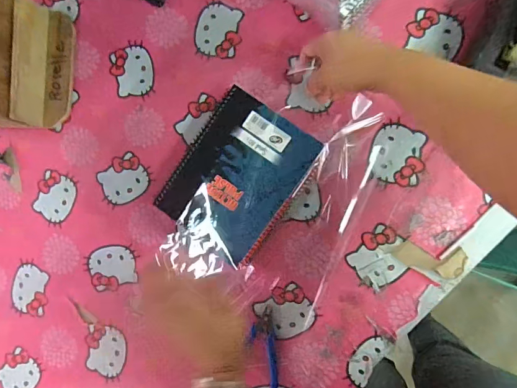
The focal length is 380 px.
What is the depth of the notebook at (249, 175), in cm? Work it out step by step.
Edge pixels: (267, 105), (184, 230)
Real size ≈ 19.9 cm
Apparent size = √((267 - 184)² + (230 - 105)²) = 150 px
Depth = focal length × real size / apparent size = 380 × 19.9 / 150 = 50.4 cm
